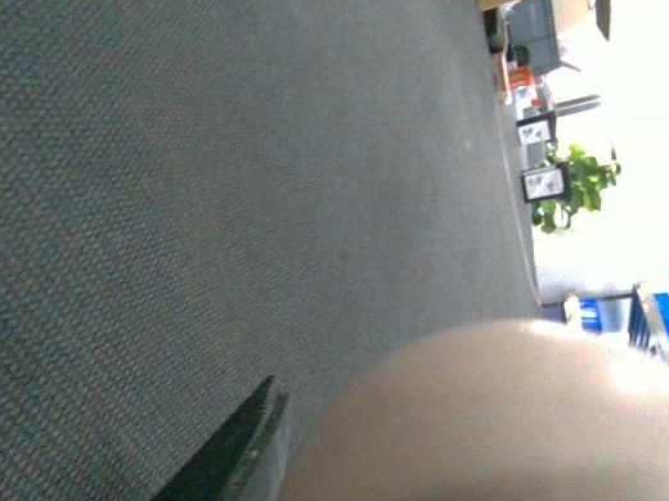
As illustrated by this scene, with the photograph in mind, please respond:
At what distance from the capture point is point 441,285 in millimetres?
403

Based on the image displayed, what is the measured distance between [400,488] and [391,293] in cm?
22.9

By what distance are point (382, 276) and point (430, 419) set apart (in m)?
0.21

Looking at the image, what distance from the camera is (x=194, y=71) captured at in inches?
6.35

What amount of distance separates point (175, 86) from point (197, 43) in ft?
0.07

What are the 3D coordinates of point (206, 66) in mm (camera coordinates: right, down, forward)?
(-40, -58, 167)

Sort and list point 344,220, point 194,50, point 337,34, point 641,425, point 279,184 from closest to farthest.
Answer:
point 641,425 < point 194,50 < point 279,184 < point 344,220 < point 337,34

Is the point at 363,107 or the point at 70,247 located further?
the point at 363,107

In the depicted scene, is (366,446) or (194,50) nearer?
(366,446)

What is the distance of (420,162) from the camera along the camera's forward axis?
405mm

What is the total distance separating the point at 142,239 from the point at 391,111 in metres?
0.26

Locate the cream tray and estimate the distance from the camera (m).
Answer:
[503,454], 0.061 m

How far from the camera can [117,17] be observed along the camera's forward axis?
0.446 feet

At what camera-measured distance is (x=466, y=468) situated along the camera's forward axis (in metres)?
0.06

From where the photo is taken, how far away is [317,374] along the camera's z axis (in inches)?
7.77

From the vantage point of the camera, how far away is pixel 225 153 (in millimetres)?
168

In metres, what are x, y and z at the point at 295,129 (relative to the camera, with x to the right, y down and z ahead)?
(-0.016, -0.050, 0.214)

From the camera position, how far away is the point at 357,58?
11.92 inches
